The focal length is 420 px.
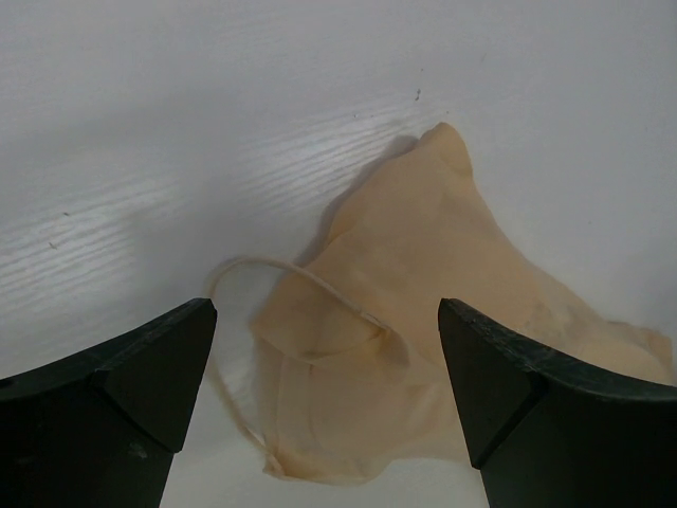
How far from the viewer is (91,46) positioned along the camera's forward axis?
0.16 m

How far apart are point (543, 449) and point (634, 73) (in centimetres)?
26.9

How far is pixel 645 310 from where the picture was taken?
28.4 centimetres

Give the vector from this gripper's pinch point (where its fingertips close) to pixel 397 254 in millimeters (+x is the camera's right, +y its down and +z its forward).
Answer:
(32, -19, 47)

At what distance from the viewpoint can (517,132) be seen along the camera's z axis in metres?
0.23

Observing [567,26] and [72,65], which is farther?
[567,26]

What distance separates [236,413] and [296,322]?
55 millimetres

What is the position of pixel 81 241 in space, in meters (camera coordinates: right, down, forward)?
(-0.108, -0.008, 0.170)

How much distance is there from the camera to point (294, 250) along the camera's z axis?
0.655 ft

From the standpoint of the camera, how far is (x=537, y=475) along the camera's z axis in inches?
2.99

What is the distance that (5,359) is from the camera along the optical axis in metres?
0.17

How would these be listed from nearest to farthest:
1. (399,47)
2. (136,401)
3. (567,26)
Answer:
(136,401), (399,47), (567,26)

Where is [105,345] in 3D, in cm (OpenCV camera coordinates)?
(-5.6, 2.0, 9.7)

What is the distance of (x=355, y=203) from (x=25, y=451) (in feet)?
0.52

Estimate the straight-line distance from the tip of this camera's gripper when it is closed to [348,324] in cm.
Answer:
5.0

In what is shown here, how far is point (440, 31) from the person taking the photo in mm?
205

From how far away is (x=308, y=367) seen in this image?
21.1 cm

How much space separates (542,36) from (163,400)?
25.1 cm

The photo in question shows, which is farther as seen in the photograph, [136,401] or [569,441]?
[136,401]

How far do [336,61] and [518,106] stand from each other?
4.17 inches

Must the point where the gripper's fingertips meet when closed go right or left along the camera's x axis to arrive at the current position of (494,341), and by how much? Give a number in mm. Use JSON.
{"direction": "right", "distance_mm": 42}

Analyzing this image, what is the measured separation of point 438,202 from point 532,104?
0.09 metres

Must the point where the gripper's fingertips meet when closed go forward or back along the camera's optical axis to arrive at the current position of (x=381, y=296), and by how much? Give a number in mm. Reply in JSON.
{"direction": "forward", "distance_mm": 43}

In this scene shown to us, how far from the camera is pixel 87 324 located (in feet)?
0.58

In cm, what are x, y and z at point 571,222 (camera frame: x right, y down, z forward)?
(14.1, -2.3, 25.1)

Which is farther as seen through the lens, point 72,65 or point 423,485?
point 423,485

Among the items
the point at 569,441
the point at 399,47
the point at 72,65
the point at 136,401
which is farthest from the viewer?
the point at 399,47
